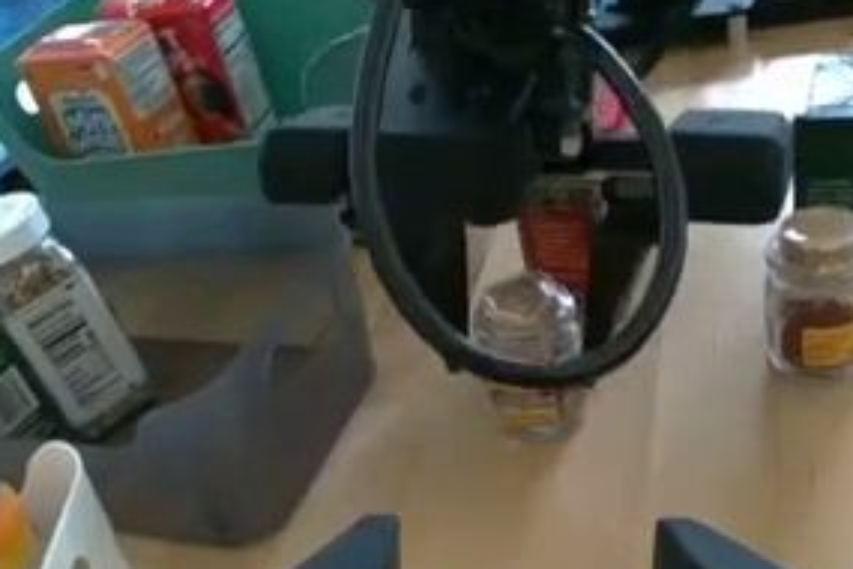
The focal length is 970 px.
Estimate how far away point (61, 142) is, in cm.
56.6
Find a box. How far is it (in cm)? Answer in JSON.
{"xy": [97, 70], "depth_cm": 52.2}
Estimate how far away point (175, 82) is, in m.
0.564
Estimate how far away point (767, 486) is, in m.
0.346
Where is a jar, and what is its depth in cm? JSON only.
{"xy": [821, 256], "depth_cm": 34.8}
